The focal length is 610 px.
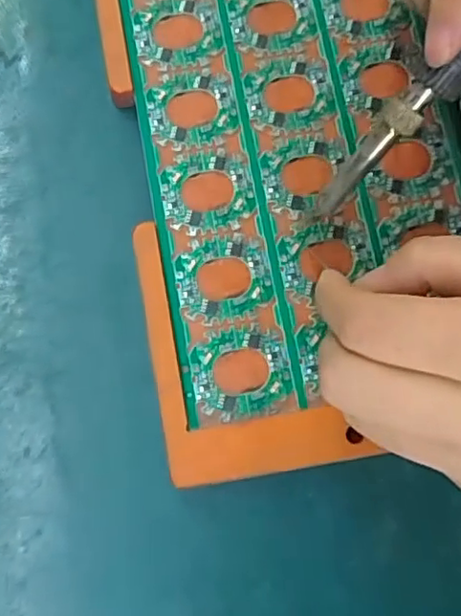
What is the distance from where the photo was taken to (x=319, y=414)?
0.731ft

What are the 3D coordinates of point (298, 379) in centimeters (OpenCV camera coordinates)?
(2.4, 2.5, 22.8)

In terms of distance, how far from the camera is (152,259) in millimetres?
222

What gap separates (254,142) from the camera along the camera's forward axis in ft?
0.767

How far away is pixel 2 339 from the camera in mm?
227

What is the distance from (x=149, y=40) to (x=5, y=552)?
200 mm

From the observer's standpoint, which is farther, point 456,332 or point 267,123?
point 267,123

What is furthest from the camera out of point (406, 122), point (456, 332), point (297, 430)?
point (297, 430)

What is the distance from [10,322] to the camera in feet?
0.748

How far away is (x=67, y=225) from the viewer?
0.233 m

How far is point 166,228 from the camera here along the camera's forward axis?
0.227m

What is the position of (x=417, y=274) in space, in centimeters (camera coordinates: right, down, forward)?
(5.8, -1.1, 19.5)

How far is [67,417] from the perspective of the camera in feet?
0.747

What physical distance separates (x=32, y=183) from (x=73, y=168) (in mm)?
17

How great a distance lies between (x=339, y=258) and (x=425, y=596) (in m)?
0.121

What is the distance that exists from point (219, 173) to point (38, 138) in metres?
0.076

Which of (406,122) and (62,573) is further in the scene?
(62,573)

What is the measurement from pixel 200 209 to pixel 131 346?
2.34 inches

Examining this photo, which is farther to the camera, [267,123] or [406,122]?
[267,123]

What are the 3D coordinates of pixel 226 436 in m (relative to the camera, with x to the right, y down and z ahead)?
(-0.002, 0.044, 0.220)

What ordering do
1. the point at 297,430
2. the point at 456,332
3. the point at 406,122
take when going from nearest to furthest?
the point at 456,332 < the point at 406,122 < the point at 297,430

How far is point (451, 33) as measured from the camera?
17.2 centimetres

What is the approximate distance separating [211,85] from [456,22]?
0.096 m
